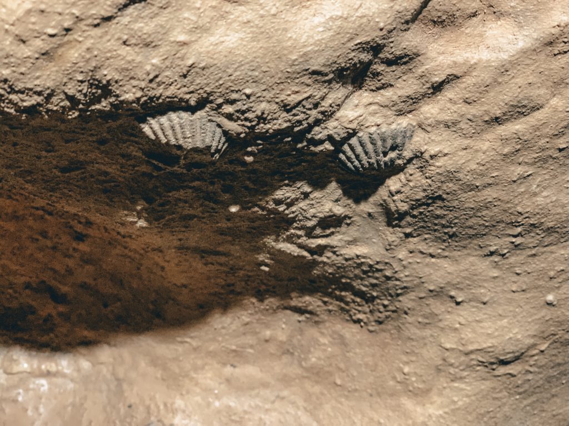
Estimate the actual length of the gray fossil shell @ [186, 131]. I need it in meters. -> Around 0.045m, longest side.
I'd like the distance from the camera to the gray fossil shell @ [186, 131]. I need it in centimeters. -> It's 42.8cm away.
